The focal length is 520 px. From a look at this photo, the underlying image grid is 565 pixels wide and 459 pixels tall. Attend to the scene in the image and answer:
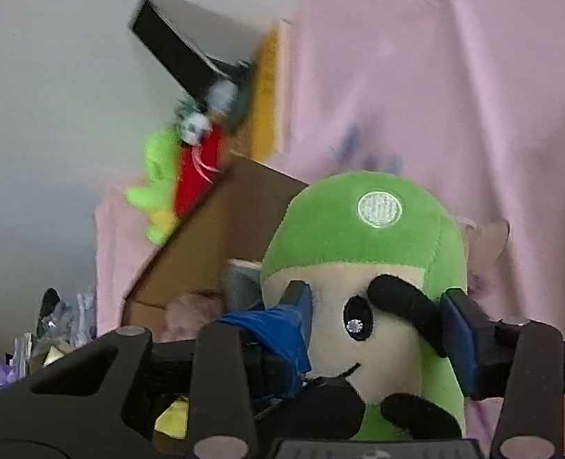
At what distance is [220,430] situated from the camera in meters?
0.071

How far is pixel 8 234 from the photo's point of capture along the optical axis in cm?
121.4

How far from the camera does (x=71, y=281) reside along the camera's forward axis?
141.3 cm

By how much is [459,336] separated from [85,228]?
1.169 m

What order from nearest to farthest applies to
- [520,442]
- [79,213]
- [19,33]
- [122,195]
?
[520,442]
[19,33]
[122,195]
[79,213]

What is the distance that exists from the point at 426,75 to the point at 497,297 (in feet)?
0.625

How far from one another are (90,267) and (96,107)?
23.50 inches

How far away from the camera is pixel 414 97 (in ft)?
1.244

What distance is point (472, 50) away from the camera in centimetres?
32.7

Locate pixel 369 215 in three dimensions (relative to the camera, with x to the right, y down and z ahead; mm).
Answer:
(27, -4, 159)

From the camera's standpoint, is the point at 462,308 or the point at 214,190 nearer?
the point at 462,308

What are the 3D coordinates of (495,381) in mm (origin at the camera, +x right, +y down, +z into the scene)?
(43, 33, 99)

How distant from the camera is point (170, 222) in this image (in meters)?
0.831

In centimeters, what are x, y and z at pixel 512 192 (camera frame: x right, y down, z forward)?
(12.7, -2.0, 26.9)

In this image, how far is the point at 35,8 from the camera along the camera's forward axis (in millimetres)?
671

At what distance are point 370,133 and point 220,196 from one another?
0.443ft

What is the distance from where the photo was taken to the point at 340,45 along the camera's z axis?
0.521 meters

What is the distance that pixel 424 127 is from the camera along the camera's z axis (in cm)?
36.0

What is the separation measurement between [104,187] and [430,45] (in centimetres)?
82.2

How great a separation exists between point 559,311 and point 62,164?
0.965 m

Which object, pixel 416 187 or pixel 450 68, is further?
pixel 450 68

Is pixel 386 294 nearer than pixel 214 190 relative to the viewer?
Yes

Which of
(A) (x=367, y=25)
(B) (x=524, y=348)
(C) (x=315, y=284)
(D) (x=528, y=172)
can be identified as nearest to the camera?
(B) (x=524, y=348)
